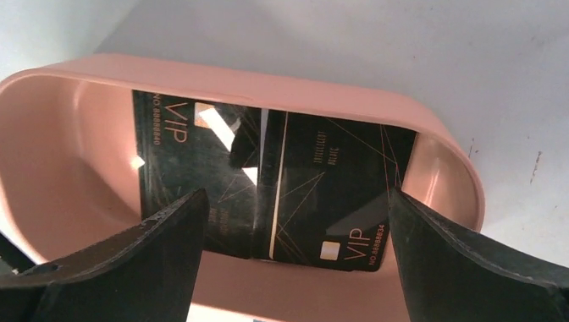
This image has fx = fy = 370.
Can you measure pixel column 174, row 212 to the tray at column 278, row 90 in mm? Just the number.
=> 55
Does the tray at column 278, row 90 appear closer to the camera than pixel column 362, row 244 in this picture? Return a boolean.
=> True
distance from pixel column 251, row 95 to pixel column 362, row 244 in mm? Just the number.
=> 96
